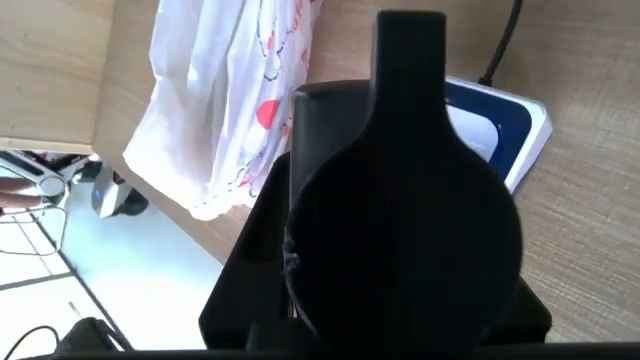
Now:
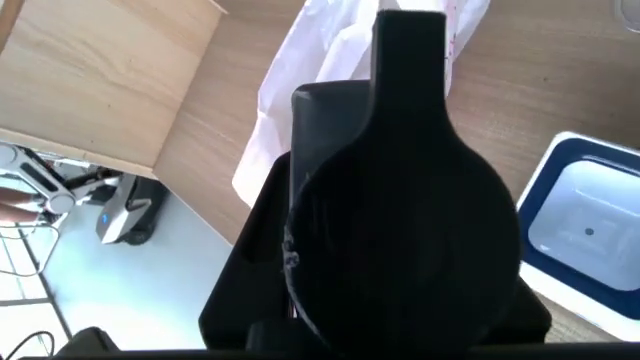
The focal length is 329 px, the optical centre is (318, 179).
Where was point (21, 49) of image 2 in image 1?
out of view
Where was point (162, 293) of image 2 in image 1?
[167, 256]
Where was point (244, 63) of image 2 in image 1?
[149, 21]
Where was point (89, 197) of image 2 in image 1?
[80, 175]
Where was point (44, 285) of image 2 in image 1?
[65, 261]
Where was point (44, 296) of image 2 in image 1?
[67, 271]
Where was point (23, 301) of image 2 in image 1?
[50, 277]
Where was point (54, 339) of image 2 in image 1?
[84, 306]
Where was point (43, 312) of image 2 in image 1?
[70, 285]
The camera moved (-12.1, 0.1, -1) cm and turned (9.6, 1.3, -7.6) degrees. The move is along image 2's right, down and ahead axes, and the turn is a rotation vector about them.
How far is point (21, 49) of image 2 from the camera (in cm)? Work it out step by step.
Match in image 1: out of view, so can't triangulate
Depth by eye ≈ 43.1 cm
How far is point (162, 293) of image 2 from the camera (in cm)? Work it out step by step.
Match in image 1: (167, 256)
Lens distortion: small
Without the rotation = (167, 256) rotated by (-9.6, -1.3, 7.6) degrees = (137, 295)
Disparity in x = 137 - 162 = -25 px
Pixels from centre = 137 - 318 = -181 px
Depth = (focal length * move right - pixels from centre * move ahead) / disparity = (329 * (-12.1) - (-181) * (-1)) / (-25) = (-3980.9 - 181) / (-25) = -4161.9 / (-25) = 166.5 cm
